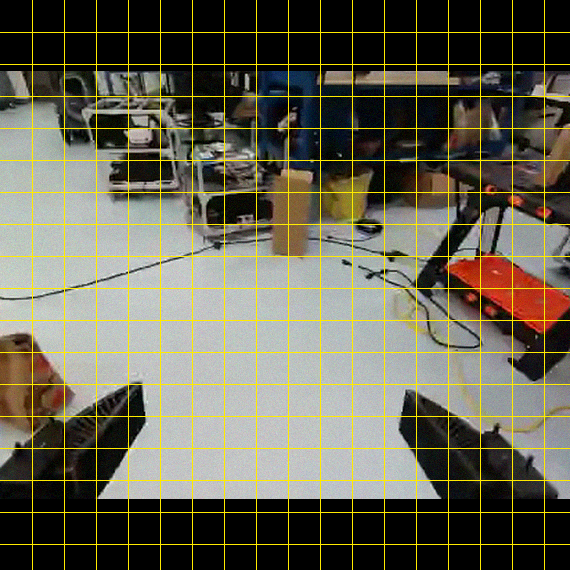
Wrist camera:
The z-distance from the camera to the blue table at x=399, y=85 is 2.16 m.
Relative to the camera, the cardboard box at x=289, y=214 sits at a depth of 1.97 m.
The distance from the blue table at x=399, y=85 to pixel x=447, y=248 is 1.09 m.
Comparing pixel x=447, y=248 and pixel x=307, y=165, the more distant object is pixel x=307, y=165.
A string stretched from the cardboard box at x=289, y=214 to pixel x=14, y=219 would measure 2.05 m.
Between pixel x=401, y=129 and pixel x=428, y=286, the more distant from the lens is pixel x=401, y=129.
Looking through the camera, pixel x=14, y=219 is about 2.39 m away.
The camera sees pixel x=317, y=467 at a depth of 1.01 m.
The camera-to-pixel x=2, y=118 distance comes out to 5.35 m.
